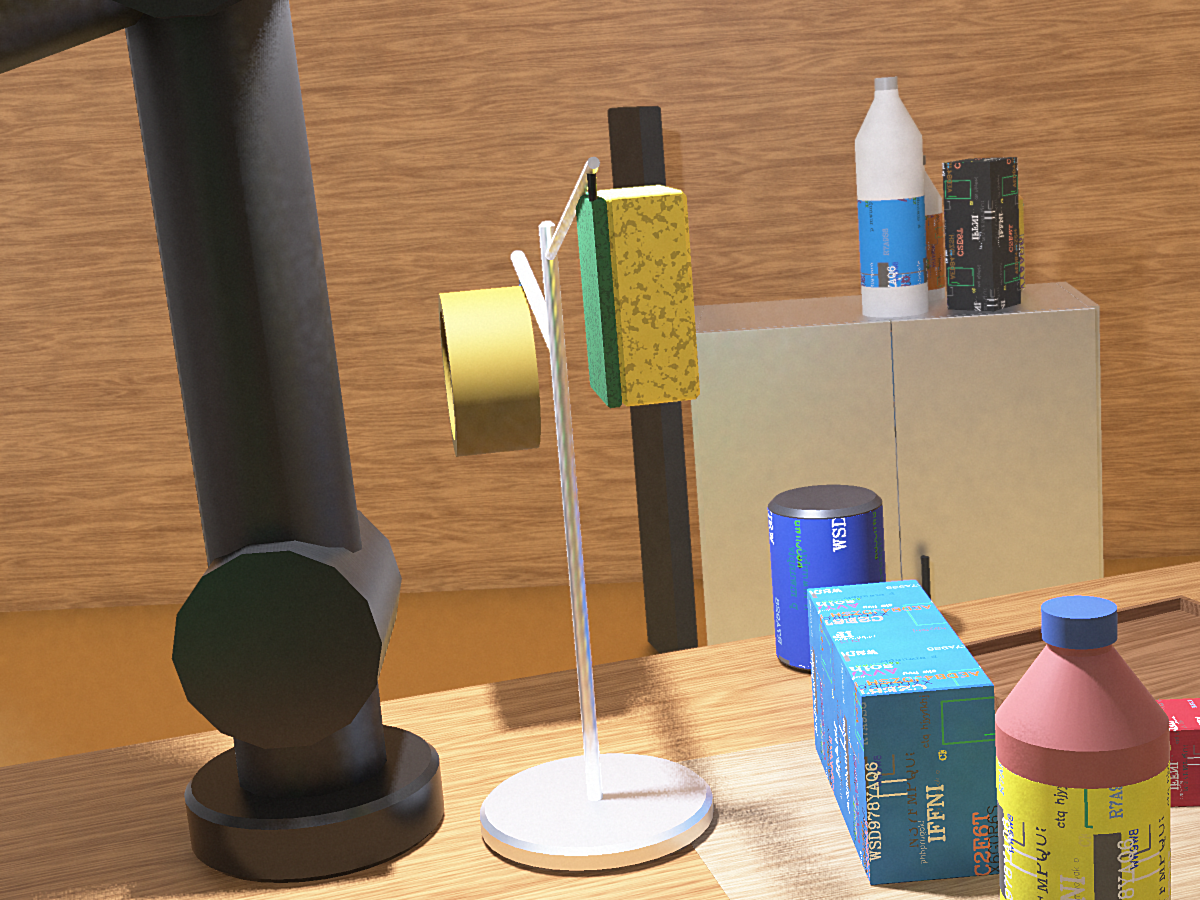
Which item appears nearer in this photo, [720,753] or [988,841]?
[988,841]

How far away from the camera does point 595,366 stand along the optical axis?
28.28 inches

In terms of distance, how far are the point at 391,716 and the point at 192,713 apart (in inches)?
84.58

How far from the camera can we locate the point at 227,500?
33.35 inches

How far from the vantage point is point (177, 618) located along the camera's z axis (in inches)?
32.97

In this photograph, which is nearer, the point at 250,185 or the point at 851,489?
the point at 250,185

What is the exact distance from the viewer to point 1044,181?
3.435 metres

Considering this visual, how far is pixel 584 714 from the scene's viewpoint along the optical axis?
885mm

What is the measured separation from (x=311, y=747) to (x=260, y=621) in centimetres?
7.8

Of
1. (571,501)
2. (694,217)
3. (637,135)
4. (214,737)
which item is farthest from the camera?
(694,217)

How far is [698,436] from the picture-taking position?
7.517ft

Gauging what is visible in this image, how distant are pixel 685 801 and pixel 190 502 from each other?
303.2cm

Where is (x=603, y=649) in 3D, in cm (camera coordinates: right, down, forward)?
(0.7, 38.7, 328.3)

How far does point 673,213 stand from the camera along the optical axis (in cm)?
67.9

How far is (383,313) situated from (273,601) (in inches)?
111.37

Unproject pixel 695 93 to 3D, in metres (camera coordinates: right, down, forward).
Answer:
(0.195, -0.729, 3.462)

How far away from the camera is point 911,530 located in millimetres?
2277
